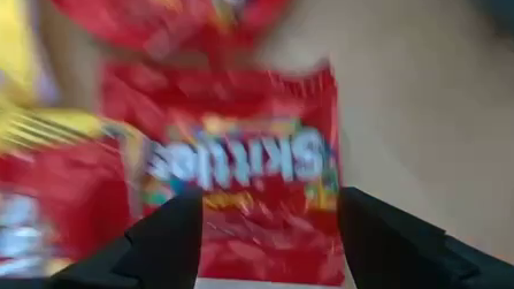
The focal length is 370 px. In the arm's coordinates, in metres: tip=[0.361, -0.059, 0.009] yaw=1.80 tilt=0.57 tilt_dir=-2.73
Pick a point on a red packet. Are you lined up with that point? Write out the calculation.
Red packet: pixel (240, 182)
Going straight down, the gripper lands at: (272, 197)
Error right in the image ≈ -0.010 m
Error up in the image ≈ 0.005 m
Image right, in the arm's axes = (cos(yaw), sin(yaw)) = (cos(1.80), sin(1.80)) = (-0.227, 0.974)
Image up, in the arm's axes = (-sin(yaw), cos(yaw)) = (-0.974, -0.227)
Move = error right × image right + error up × image up = -0.010 × (-0.227, 0.974) + 0.005 × (-0.974, -0.227) = (-0.003, -0.011) m
Target = tip + move = (0.361, -0.059) + (-0.003, -0.011) = (0.358, -0.070) m
Distance to move = √((-0.003)² + (-0.011)²) = 0.011 m
Lined up (within 0.02 m)? 0.011 < 0.02, so yes
